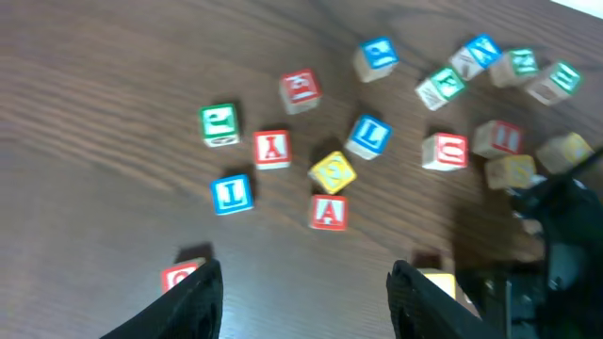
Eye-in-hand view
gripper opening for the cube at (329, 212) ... 30 mm
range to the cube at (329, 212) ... 273 mm
